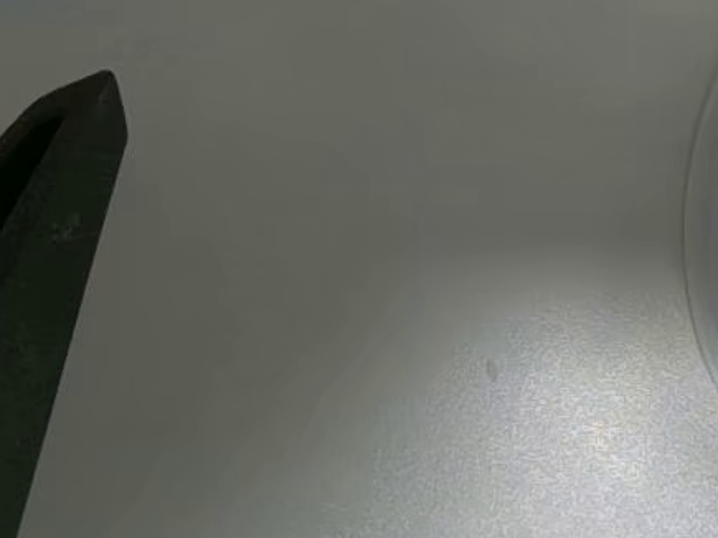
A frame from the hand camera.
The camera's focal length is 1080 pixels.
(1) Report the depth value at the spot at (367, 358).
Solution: 15.3 centimeters.
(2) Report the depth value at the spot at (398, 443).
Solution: 15.6 centimeters.
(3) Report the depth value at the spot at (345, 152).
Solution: 14.6 centimeters.
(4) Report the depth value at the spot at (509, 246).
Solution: 14.9 centimeters.
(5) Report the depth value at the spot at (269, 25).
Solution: 14.2 centimeters.
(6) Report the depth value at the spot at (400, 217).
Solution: 14.8 centimeters.
